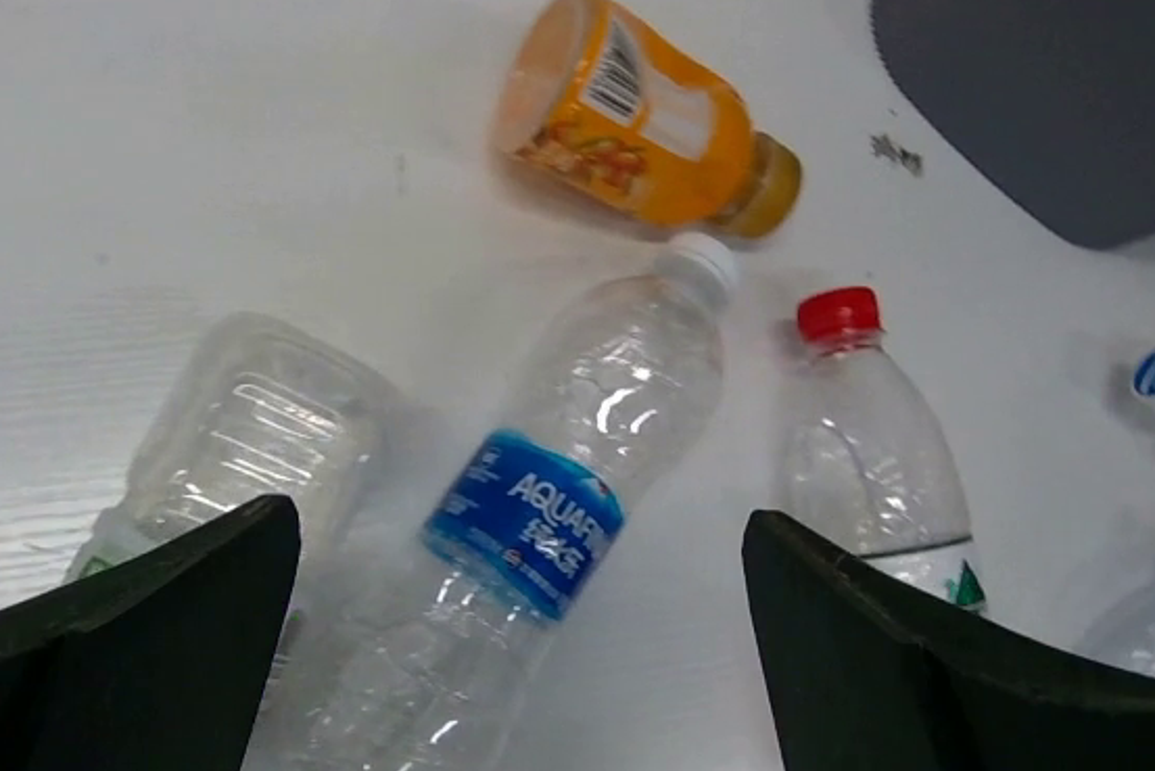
To slide the red-capped bottle at (863,441) horizontally in the image until it touches the orange bottle at (646,118), which way does the red-capped bottle at (863,441) move, left or right?
left

With x increasing to the right across the image, is the x-coordinate of the blue-labelled bottle at (550,525) greater than that of the red-capped bottle at (863,441)?
no

If objects were handed over in order from the top of the image to the bottom, which of the orange bottle at (646,118) or the blue-labelled bottle at (550,525) would be handed over last?
the blue-labelled bottle

